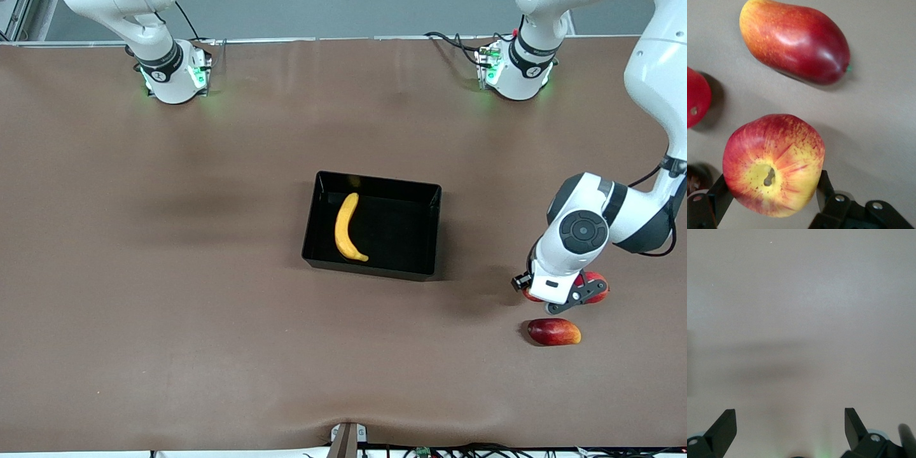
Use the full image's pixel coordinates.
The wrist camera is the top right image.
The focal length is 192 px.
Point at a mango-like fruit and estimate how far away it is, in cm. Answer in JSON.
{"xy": [795, 39], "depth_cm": 16.4}
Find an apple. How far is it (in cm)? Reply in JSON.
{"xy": [774, 165], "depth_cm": 11.7}
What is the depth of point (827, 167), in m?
0.22
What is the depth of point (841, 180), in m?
0.22
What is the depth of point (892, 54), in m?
0.20
